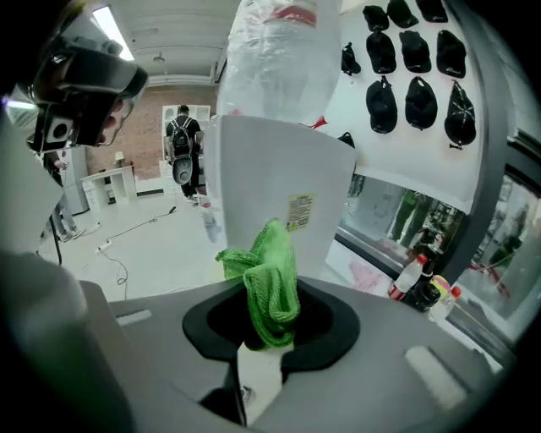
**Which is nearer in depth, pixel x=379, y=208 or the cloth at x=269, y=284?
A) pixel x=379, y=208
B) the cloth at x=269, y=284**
B

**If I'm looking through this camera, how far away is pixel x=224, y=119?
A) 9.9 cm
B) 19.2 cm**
A

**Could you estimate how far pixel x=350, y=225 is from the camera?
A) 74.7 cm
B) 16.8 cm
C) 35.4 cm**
A

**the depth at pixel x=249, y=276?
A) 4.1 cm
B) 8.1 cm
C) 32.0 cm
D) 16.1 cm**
B

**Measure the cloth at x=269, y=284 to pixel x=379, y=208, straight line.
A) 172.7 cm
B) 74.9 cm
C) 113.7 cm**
B

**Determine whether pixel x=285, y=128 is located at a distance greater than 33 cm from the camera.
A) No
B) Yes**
A

